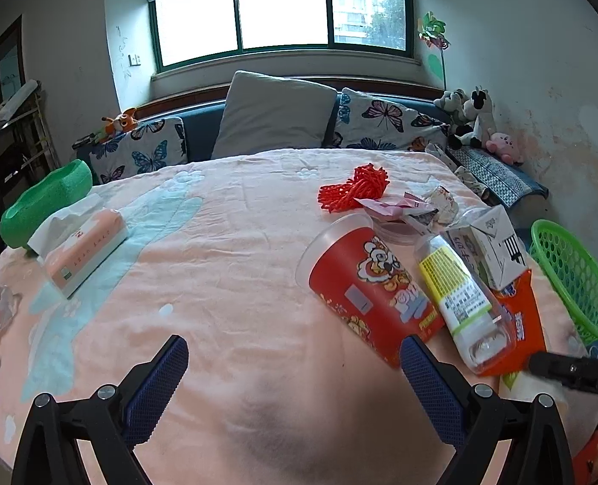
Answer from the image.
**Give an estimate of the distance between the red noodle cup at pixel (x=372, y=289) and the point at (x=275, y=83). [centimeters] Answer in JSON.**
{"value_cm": 118.7}

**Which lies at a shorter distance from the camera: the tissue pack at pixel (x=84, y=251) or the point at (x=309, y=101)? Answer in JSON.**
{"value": "tissue pack at pixel (x=84, y=251)"}

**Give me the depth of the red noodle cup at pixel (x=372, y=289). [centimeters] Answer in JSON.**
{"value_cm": 18.4}

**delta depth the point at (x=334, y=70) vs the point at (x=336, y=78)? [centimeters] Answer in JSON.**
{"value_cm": 27.1}

